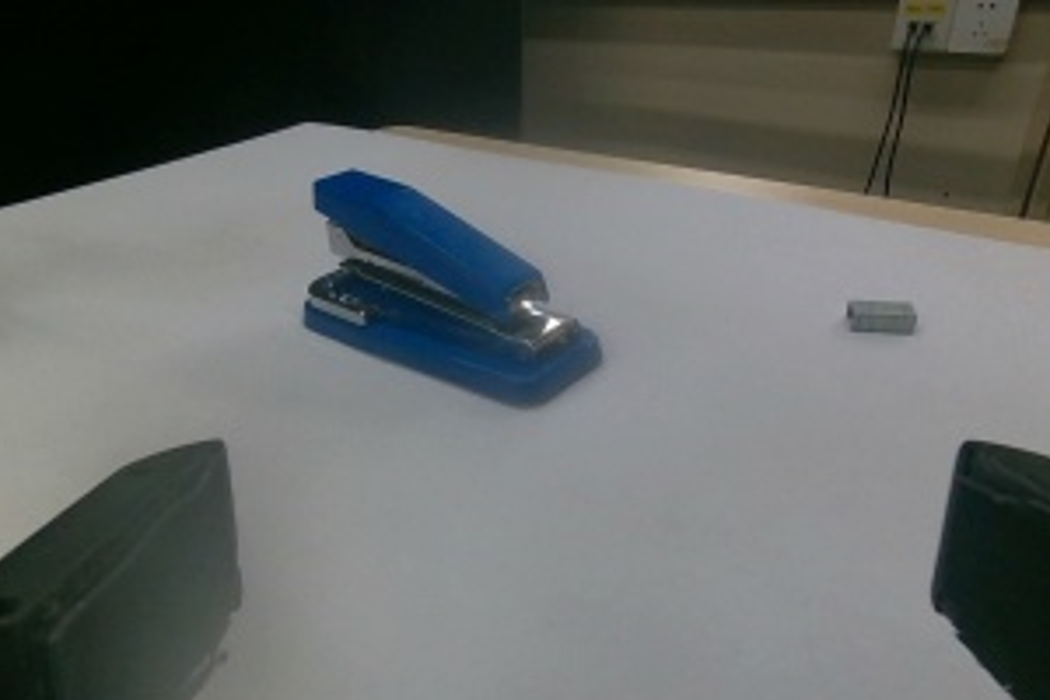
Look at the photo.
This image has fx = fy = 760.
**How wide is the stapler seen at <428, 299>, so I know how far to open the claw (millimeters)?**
Somewhere near 57 mm.

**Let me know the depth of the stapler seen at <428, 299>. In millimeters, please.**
I'd estimate 297 mm.

